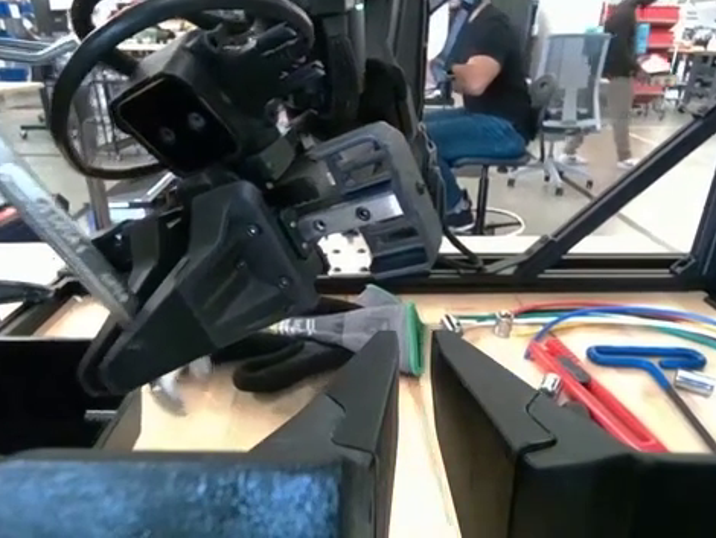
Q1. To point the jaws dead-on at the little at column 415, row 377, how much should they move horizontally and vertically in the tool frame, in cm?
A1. 2.3 to the right, 17.5 down

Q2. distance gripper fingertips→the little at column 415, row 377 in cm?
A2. 31.9

